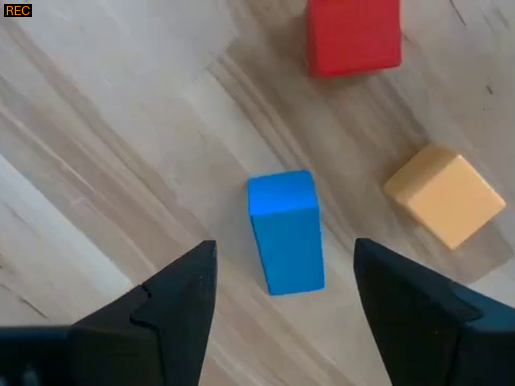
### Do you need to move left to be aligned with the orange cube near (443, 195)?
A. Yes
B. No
B.

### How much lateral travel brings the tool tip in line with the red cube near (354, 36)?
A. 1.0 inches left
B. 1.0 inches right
B.

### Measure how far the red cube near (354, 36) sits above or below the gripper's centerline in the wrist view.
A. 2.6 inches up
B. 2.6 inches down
A.

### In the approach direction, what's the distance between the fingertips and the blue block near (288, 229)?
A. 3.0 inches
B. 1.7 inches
B.

